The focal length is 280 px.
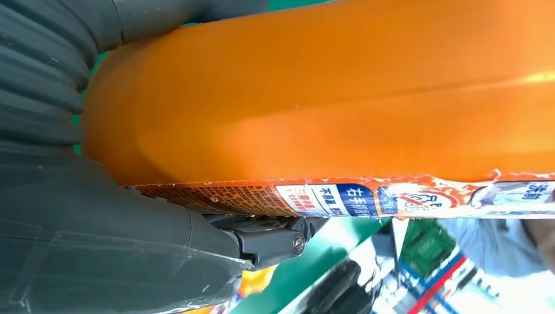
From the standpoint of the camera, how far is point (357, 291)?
2.734ft

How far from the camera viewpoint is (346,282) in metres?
0.73

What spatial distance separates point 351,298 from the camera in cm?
82.3

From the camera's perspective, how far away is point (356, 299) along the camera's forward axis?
0.83 m
